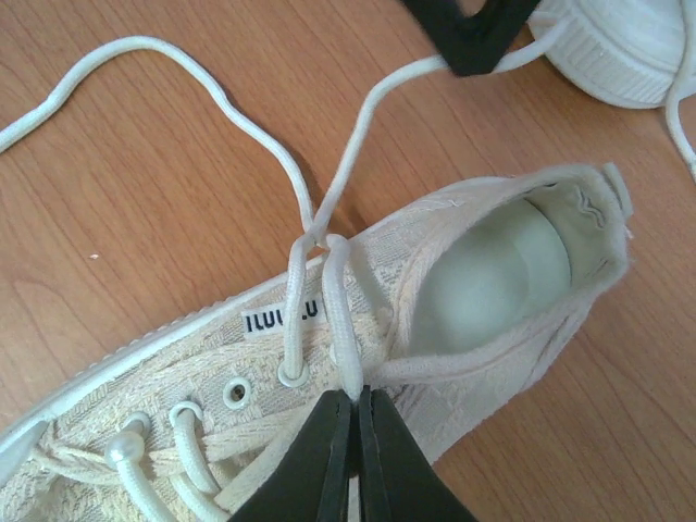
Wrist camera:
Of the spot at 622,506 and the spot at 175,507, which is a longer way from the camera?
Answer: the spot at 622,506
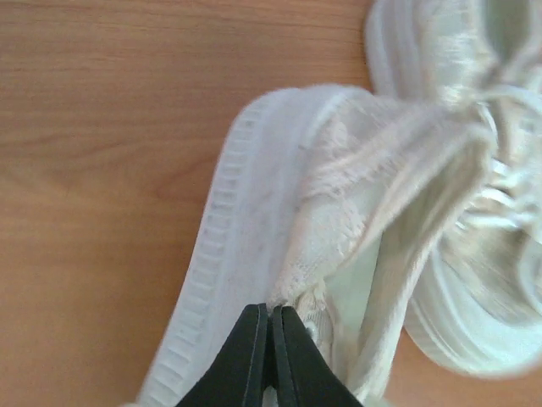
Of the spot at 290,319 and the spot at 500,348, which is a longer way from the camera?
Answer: the spot at 500,348
